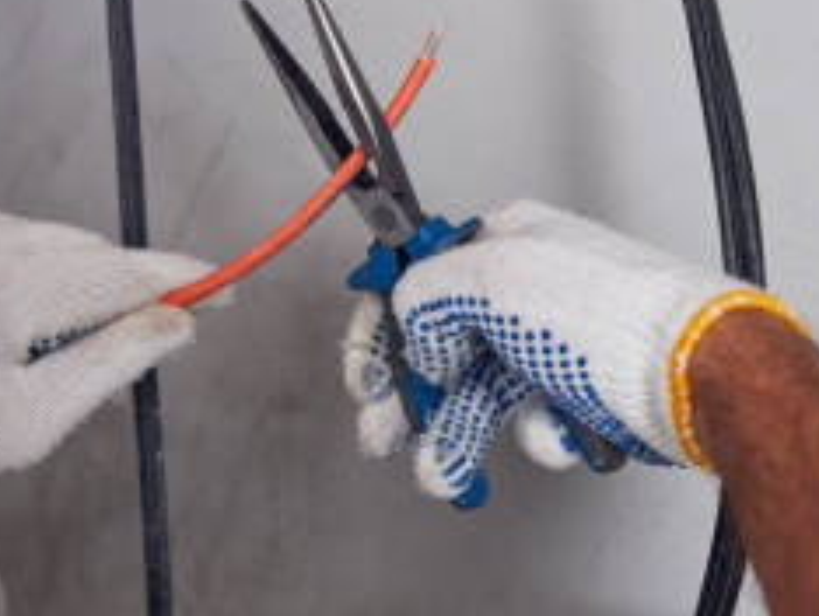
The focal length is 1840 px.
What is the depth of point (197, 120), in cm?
91.0
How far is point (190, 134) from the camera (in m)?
0.911
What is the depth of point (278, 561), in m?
0.907
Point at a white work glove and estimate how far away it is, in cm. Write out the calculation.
Location: (540, 344)
Endpoints: (344, 379), (782, 306)
Size in the image = √((782 - 344)² + (379 - 306)²) = 444 px
Actual size ≈ 16.0 cm
Depth = focal length · actual size / size in the image = 1840 · 16.0 / 444 = 66.3 cm
